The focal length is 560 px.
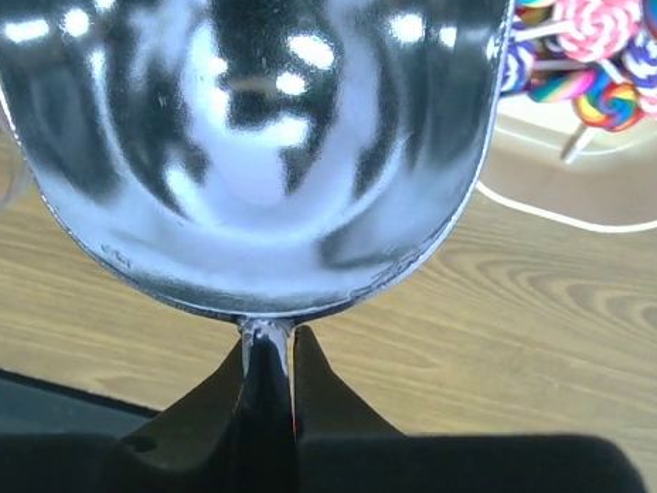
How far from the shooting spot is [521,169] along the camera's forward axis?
0.222 meters

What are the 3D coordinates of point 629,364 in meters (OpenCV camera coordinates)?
(0.164, 0.065, 0.307)

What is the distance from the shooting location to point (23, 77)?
3.75 inches

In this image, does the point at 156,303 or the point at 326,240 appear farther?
the point at 156,303

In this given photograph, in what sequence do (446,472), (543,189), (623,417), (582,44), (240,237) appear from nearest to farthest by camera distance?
(446,472), (240,237), (582,44), (543,189), (623,417)

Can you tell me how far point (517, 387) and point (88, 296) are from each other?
252mm

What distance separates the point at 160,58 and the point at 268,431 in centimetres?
6.4

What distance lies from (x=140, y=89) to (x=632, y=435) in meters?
0.363

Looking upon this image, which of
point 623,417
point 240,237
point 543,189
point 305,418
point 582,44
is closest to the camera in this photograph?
point 305,418

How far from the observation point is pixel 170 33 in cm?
9.3

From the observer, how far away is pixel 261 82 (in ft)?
0.313

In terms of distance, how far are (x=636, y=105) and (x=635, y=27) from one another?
0.122ft

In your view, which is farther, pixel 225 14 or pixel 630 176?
pixel 630 176

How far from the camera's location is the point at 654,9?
17.5cm

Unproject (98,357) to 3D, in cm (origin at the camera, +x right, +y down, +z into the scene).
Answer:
(-14.4, 7.0, 33.9)

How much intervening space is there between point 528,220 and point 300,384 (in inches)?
7.30

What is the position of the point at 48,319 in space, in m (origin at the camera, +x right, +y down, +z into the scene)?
(-0.166, 0.043, 0.320)

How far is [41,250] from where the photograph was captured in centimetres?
28.6

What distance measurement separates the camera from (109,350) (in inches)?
13.11

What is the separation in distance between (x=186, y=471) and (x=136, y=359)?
0.318m

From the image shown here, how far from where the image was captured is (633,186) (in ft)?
0.702

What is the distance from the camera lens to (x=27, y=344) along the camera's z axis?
0.336 m

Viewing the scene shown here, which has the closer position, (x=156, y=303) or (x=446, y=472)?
(x=446, y=472)
